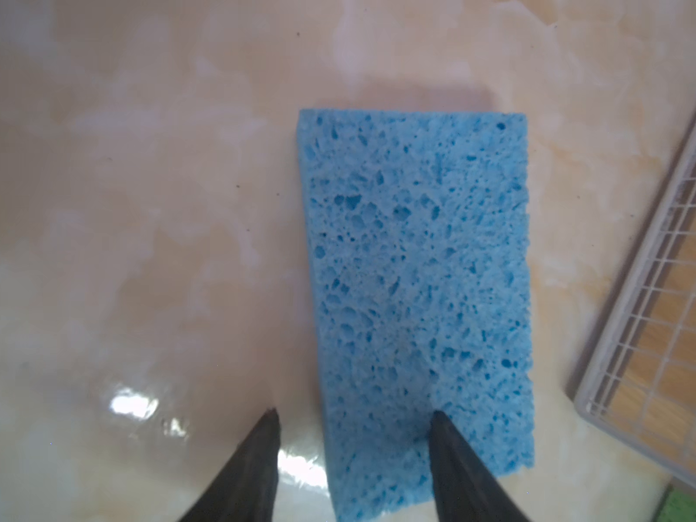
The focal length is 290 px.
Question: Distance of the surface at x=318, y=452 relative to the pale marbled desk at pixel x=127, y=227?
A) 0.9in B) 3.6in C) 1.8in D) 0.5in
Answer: B) 3.6in

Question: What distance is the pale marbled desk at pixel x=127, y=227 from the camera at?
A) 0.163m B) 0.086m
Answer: B) 0.086m

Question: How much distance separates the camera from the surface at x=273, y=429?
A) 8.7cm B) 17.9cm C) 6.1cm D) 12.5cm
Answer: A) 8.7cm

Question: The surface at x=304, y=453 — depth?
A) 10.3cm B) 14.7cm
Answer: A) 10.3cm

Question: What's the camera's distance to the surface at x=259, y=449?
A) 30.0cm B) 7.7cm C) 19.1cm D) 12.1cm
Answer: B) 7.7cm

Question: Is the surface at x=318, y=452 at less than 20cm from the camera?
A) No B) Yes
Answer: B) Yes

